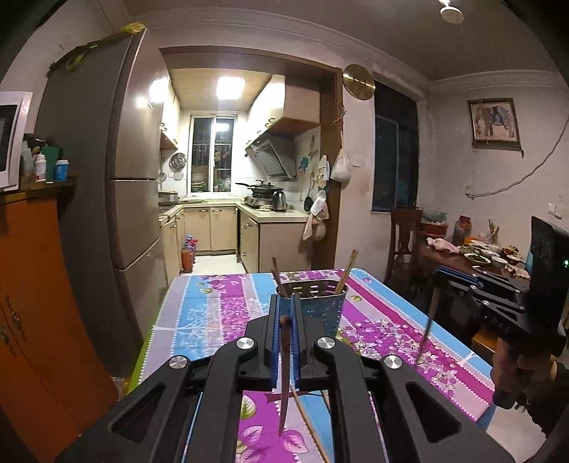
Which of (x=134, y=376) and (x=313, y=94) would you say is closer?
(x=134, y=376)

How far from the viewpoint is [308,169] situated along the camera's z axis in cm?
213.0

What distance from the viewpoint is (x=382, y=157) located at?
183.7cm

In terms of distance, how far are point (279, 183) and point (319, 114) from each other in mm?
1291

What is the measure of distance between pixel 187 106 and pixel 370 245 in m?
3.259

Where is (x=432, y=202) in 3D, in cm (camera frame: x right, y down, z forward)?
(174.4, -46.6, 210.7)

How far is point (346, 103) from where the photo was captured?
1.498 meters

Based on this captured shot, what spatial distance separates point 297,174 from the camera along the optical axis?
2.419 metres

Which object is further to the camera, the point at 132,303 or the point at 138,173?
the point at 138,173

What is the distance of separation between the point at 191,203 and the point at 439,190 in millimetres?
3263

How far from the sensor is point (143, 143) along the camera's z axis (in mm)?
820

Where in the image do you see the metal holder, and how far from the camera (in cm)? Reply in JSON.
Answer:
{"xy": [320, 303], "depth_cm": 41.6}

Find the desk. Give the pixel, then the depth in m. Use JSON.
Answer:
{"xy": [199, 313], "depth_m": 0.549}

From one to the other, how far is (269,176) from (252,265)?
139.5 centimetres

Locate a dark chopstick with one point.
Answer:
(283, 385)

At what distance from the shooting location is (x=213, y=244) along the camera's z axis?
3.171 metres

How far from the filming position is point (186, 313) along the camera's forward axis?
1.780ft

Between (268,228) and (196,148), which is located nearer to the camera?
(268,228)

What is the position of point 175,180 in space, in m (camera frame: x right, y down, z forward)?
(-1.741, -0.995, 3.101)

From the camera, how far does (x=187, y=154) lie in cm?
311.3
